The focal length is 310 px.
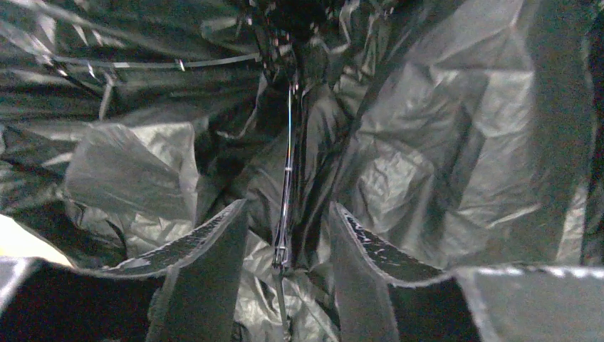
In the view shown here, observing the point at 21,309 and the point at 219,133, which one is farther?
the point at 219,133

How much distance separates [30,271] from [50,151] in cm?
31.8

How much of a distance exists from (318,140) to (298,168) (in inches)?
1.00

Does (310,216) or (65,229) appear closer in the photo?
(310,216)

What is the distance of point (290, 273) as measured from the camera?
0.801ft

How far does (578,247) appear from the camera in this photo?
0.616 feet

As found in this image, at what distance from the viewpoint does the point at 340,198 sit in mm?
225

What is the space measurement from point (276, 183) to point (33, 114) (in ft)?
0.725

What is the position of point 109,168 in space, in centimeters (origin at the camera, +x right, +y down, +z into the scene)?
(-12.4, -0.3, 19.6)

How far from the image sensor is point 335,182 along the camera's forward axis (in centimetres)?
22.6

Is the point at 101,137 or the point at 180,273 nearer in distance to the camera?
the point at 180,273

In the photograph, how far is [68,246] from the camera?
247 millimetres

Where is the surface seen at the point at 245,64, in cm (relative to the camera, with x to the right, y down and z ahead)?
(-4.0, -7.9, 22.3)

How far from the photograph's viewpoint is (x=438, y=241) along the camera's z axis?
210mm

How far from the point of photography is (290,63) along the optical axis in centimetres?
22.5

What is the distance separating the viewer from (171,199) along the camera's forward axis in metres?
0.237

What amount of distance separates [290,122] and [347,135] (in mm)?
42

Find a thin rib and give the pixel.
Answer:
(288, 157)
